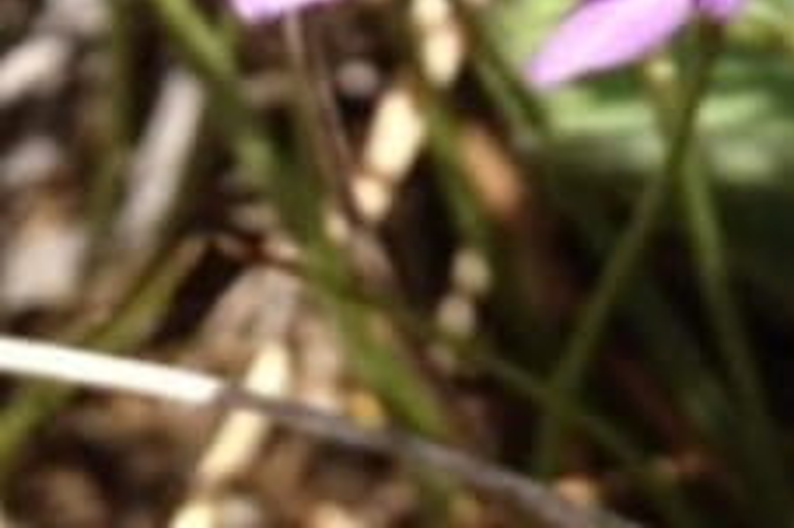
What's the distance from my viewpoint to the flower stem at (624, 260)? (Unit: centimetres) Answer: 18.7 centimetres
